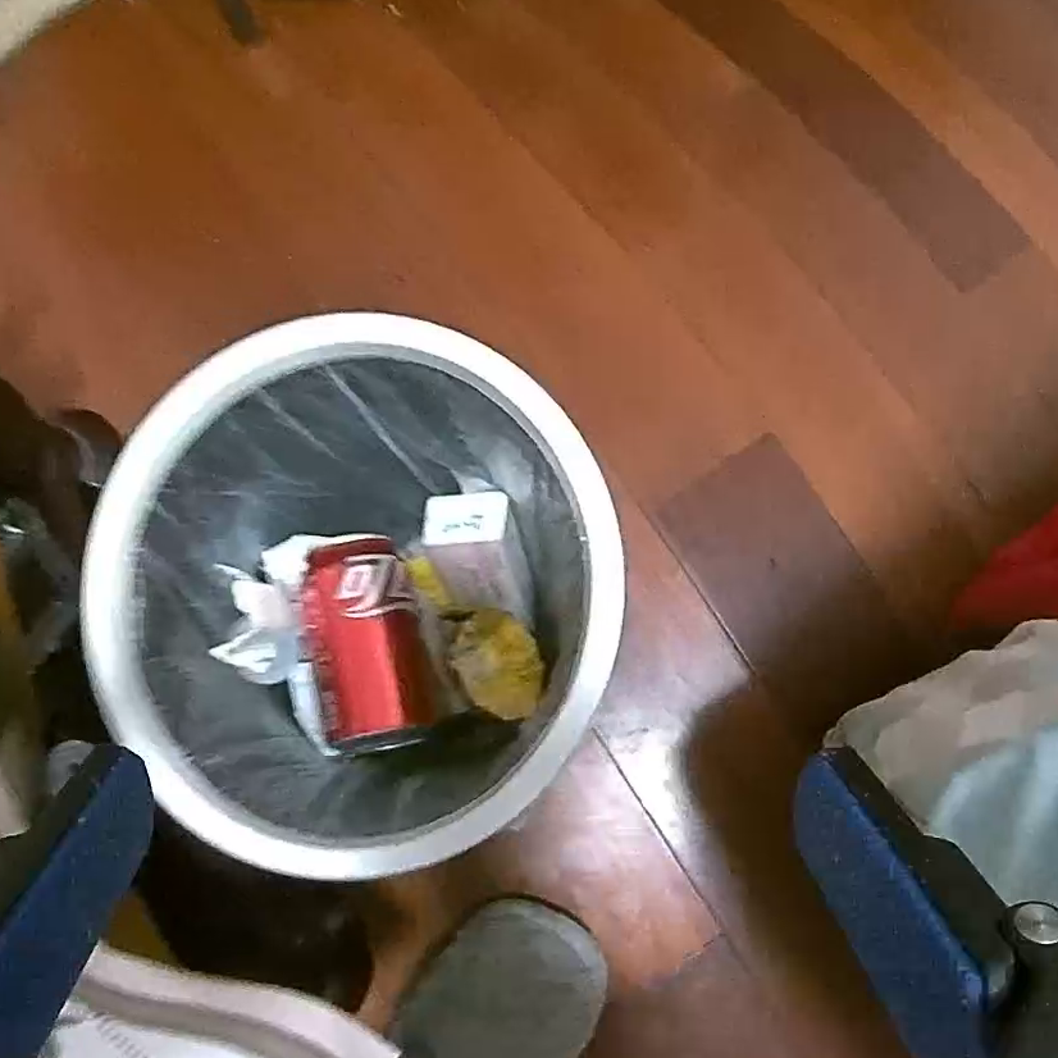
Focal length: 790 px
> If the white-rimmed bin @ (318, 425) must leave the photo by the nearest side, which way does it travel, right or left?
left
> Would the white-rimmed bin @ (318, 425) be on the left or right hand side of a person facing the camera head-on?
right
